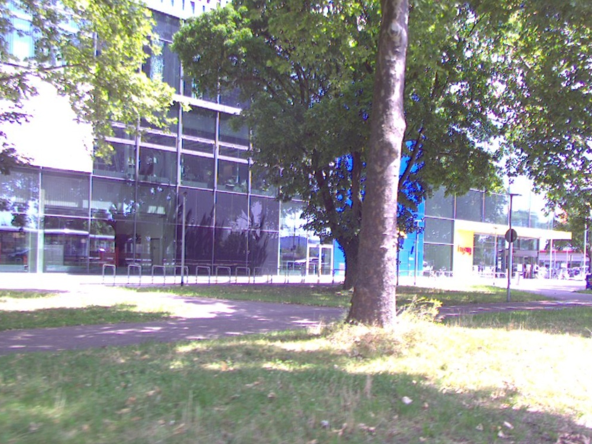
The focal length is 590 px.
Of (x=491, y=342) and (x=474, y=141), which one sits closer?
(x=491, y=342)

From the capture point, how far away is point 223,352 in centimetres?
755

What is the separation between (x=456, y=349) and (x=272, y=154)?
891 inches

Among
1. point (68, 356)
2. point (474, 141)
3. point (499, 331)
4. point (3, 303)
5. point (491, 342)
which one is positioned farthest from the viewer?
point (474, 141)

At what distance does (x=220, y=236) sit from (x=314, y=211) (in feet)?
35.1

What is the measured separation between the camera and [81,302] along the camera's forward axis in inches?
681

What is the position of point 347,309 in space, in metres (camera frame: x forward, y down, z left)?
(9.03, 1.30, -0.79)

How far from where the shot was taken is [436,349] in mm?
7818

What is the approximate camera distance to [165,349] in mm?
7955

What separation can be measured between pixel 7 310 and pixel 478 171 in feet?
81.8

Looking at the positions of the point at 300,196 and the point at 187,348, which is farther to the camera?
the point at 300,196

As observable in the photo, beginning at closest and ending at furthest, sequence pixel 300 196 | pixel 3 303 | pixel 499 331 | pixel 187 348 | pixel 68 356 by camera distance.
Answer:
pixel 68 356 < pixel 187 348 < pixel 499 331 < pixel 3 303 < pixel 300 196

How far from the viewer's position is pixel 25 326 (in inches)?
483

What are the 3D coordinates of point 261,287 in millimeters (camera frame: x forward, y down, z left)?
(27813, 2994, 1676)

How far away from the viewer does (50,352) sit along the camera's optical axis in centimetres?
806

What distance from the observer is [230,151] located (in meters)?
43.2

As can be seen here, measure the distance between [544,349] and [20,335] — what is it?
8.96 meters

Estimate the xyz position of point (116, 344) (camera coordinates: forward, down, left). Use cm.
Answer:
(877, 180, 273)

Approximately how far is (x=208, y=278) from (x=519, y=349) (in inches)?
1008

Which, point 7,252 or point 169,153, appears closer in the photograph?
point 169,153

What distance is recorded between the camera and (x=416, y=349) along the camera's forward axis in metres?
7.74

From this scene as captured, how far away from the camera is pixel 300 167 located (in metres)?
29.0

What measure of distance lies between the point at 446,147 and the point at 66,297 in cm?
2428
